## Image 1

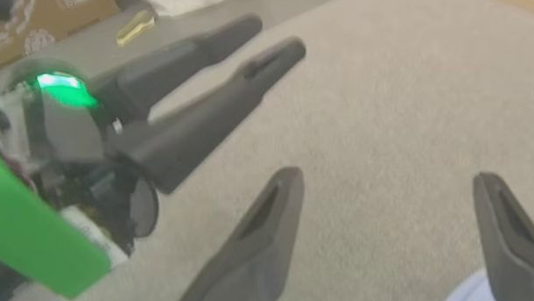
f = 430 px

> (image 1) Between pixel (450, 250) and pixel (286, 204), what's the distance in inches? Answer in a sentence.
The straight-line distance between pixel (450, 250) and pixel (286, 204) is 7.4 inches.
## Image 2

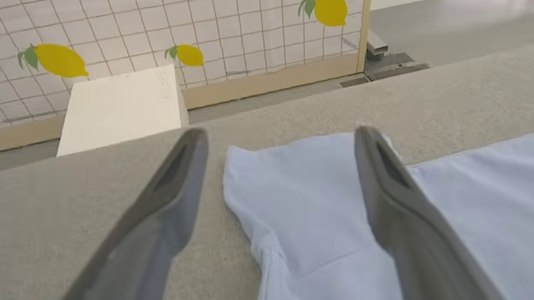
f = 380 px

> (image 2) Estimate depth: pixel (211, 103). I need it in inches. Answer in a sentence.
The depth at pixel (211, 103) is 36.3 inches.
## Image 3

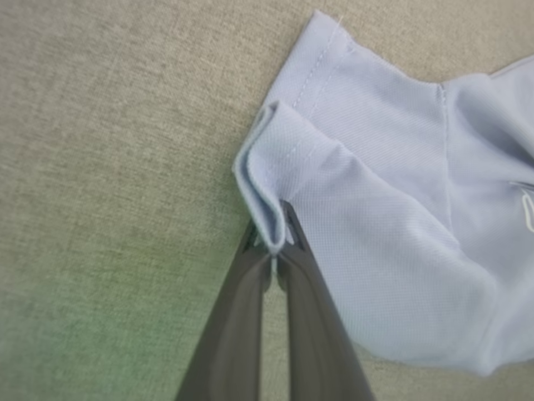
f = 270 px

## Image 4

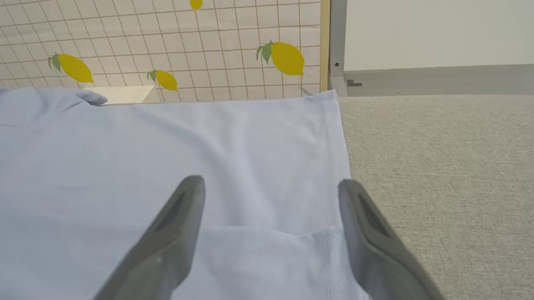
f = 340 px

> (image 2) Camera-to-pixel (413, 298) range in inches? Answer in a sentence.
Pixel (413, 298) is at a depth of 2.9 inches.
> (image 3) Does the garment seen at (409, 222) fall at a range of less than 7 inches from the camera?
Yes.
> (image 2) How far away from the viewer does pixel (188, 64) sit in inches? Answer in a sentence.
The depth of pixel (188, 64) is 32.6 inches.
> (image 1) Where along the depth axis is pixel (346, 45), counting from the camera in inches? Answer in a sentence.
The depth of pixel (346, 45) is 17.7 inches.
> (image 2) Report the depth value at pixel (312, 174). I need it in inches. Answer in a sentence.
Pixel (312, 174) has a depth from the camera of 11.7 inches.
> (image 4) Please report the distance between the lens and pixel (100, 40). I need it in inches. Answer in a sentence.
The estimated depth of pixel (100, 40) from the camera is 34.5 inches.
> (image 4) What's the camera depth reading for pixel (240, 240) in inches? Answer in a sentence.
Measured from the camera, pixel (240, 240) is 8.9 inches away.
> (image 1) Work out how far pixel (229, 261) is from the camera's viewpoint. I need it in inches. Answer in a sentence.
From where the picture was taken, pixel (229, 261) is about 3.4 inches away.
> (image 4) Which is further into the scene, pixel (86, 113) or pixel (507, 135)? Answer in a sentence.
In terms of distance to the camera, between pixel (86, 113) and pixel (507, 135) the larger belongs to pixel (86, 113).
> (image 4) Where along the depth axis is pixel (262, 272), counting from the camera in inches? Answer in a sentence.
From where the picture was taken, pixel (262, 272) is about 8.2 inches away.
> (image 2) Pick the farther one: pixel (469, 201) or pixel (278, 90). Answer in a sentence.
Of pixel (469, 201) and pixel (278, 90), the one with the larger depth is pixel (278, 90).
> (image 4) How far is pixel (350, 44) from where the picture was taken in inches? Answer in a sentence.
The range from the camera to pixel (350, 44) is 38.4 inches.
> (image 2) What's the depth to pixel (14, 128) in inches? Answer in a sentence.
Pixel (14, 128) lies at roughly 32.6 inches from the camera.
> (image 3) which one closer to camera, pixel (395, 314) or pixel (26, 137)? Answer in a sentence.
The nearer to the camera, of pixel (395, 314) and pixel (26, 137), is pixel (26, 137).
